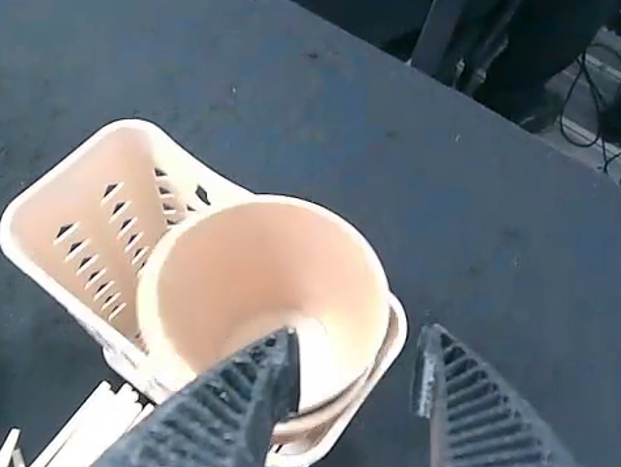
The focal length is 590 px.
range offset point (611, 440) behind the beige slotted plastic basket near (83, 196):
0.110m.
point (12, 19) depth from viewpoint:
0.471m.
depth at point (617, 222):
0.442m.
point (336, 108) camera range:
0.467m.
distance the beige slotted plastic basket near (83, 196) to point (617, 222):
0.377m.
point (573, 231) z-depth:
0.435m.
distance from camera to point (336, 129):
0.458m.
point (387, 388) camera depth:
0.363m.
